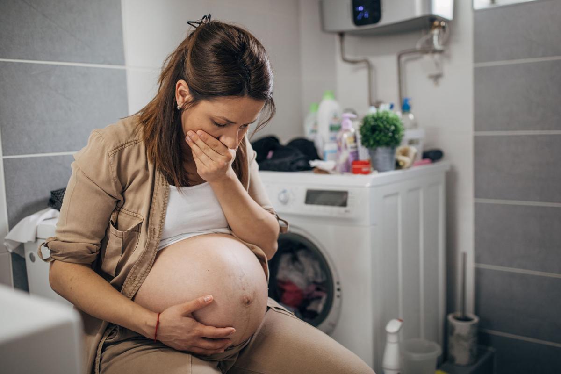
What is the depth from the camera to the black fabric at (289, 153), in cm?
204.5
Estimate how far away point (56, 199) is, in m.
1.512
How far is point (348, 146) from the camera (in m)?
1.904
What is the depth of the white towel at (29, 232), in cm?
144.0
